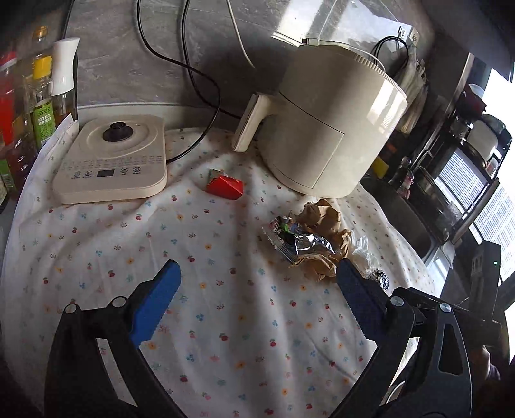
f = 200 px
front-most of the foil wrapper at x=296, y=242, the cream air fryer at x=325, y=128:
foil wrapper
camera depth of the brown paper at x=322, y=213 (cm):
23.4
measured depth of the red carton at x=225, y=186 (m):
0.257
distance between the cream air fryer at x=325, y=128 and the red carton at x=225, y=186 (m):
0.162
